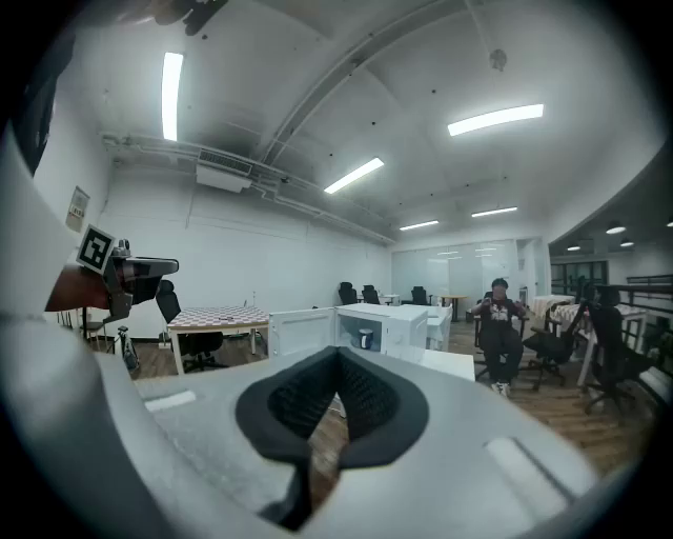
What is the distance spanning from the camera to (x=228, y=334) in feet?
8.971

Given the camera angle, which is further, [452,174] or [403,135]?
[452,174]

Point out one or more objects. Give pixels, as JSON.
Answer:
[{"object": "seated person", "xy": [501, 315]}]

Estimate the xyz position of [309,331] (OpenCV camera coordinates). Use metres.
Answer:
(-0.146, 0.334, 0.799)

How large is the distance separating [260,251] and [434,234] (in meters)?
5.908

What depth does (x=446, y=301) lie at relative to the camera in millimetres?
4527

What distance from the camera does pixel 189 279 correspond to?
7.897ft

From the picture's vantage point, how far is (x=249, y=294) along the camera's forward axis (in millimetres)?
3160

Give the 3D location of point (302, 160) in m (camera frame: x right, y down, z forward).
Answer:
(-0.779, -2.395, 3.099)

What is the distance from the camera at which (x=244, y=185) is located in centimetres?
262.3

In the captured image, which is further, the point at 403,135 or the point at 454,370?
the point at 403,135

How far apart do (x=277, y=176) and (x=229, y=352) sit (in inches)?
136.61

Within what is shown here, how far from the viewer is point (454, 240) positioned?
485.9cm

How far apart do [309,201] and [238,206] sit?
1.869 meters

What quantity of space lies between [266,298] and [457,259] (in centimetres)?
607.0

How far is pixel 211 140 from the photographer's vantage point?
2.007m

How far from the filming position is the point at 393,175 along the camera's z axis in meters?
3.636

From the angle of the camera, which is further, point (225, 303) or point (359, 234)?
point (359, 234)
